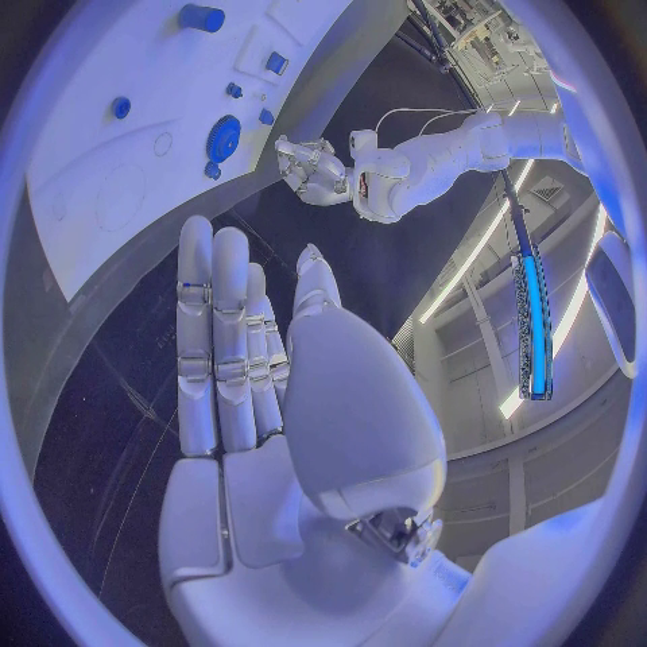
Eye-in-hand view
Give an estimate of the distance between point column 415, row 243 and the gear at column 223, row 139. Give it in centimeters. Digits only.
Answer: 118.8
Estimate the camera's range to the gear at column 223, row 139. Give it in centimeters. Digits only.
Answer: 17.7
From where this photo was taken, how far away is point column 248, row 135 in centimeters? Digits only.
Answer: 23.8
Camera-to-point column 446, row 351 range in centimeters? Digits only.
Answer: 242.3
